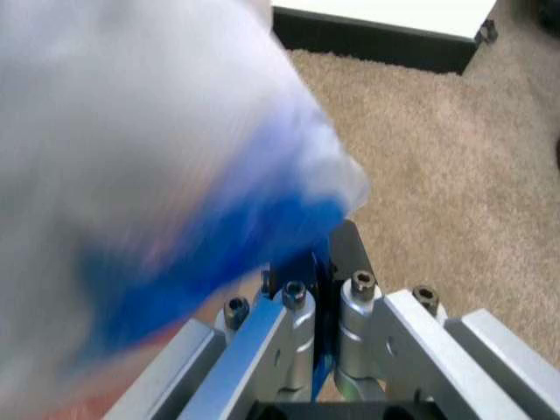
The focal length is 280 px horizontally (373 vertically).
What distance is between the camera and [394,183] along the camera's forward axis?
0.378 meters

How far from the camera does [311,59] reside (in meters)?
0.452

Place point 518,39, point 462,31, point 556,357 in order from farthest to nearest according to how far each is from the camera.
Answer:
point 518,39
point 462,31
point 556,357

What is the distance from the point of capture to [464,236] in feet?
1.176

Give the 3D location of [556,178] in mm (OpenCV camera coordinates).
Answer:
(421, -38, 422)

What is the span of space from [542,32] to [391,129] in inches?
17.91

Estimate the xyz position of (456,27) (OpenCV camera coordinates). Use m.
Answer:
(0.280, -0.215, 0.437)

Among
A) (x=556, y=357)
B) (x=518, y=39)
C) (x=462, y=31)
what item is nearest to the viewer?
(x=556, y=357)

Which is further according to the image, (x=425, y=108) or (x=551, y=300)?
(x=425, y=108)

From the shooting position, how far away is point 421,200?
37.3cm

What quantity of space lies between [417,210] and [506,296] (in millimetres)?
122

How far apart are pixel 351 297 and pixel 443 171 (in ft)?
1.245

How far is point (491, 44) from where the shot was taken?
54.2 centimetres

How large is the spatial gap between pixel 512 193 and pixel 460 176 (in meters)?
0.077

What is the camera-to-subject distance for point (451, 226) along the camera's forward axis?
1.189 feet

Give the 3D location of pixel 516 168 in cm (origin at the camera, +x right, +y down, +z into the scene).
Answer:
(36.1, -4.9, 42.1)

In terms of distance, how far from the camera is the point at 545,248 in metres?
0.368

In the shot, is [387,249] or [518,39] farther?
[518,39]

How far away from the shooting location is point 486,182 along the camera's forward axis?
1.319ft

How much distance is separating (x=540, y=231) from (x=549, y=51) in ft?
1.198

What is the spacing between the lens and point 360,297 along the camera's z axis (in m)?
0.089

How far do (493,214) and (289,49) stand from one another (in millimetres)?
345

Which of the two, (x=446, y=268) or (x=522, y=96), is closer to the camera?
(x=446, y=268)
